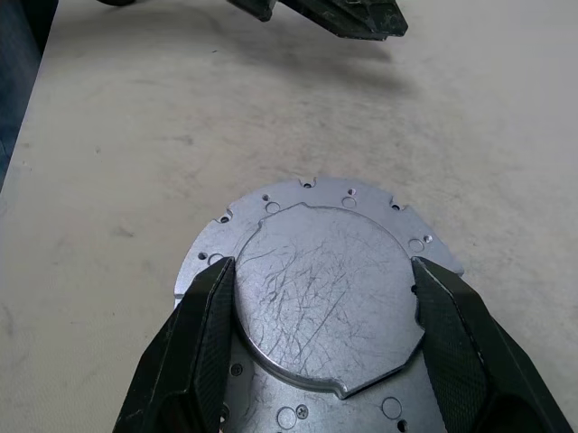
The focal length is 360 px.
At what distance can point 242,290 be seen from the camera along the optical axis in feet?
0.33

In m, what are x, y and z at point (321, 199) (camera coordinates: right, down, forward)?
(0.013, -0.006, 0.121)

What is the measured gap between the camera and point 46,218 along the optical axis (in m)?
0.15

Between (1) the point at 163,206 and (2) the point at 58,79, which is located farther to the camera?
(2) the point at 58,79

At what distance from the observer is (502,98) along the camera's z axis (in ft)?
0.70

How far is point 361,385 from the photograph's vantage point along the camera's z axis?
85mm

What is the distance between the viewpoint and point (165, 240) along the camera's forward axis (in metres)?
0.14

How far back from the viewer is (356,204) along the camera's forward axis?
12.0 centimetres

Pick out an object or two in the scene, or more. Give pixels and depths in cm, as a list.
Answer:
- lid (316, 271): 10.4 cm

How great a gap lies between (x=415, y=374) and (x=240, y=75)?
182mm

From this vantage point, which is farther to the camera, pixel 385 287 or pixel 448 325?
pixel 385 287

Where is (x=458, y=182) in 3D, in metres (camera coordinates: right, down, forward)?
(0.084, -0.016, 0.172)

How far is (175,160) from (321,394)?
0.13 metres

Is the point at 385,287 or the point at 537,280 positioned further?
the point at 537,280

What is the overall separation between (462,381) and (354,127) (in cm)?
14.3

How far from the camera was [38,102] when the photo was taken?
190mm

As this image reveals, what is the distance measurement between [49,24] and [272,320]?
10.38 inches

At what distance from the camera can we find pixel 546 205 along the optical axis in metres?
0.17
